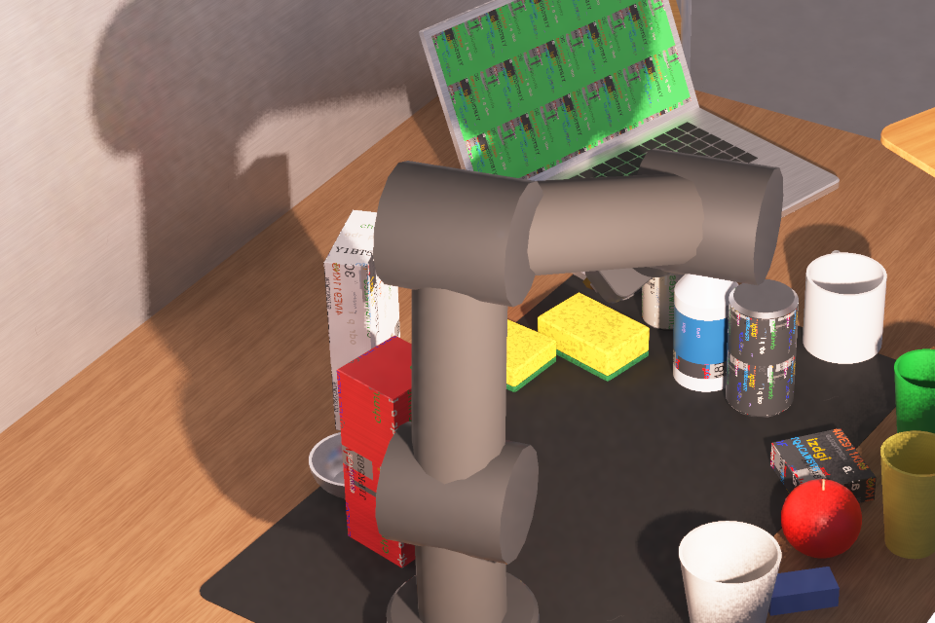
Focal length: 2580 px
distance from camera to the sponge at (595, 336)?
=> It's about 8.4 feet away.
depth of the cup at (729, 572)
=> It's 7.4 feet away.
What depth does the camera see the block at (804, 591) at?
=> Approximately 7.4 feet.
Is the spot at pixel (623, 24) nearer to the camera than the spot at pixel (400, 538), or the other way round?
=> The spot at pixel (400, 538) is closest.
